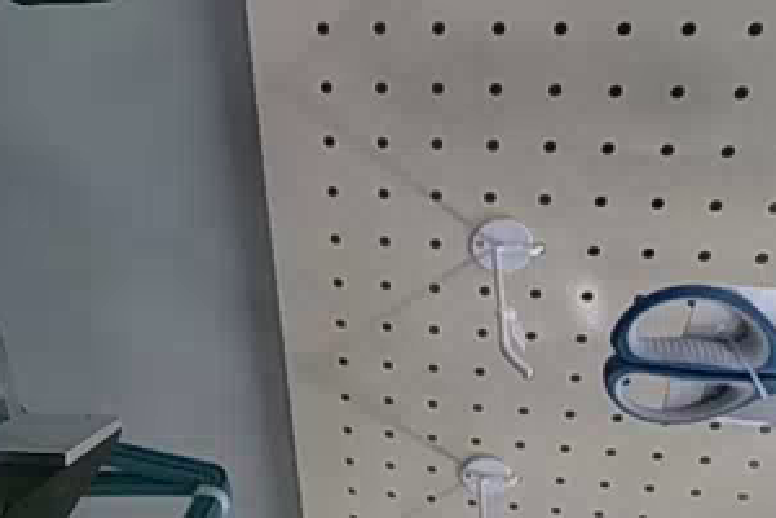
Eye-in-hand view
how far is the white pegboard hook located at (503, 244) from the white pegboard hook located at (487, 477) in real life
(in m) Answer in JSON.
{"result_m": 0.176}
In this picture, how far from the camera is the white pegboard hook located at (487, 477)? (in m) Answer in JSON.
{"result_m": 0.378}
